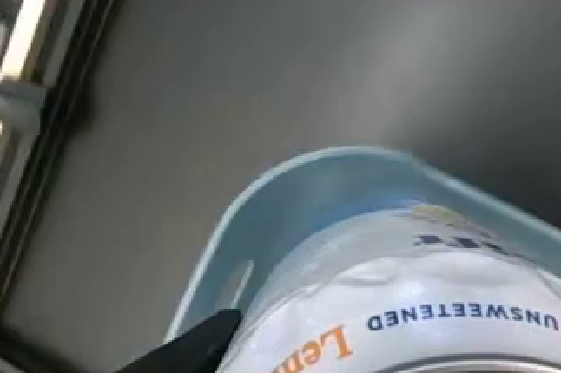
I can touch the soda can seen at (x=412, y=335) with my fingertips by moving 0.4 cm to the left, 2.4 cm up and 4.0 cm back.
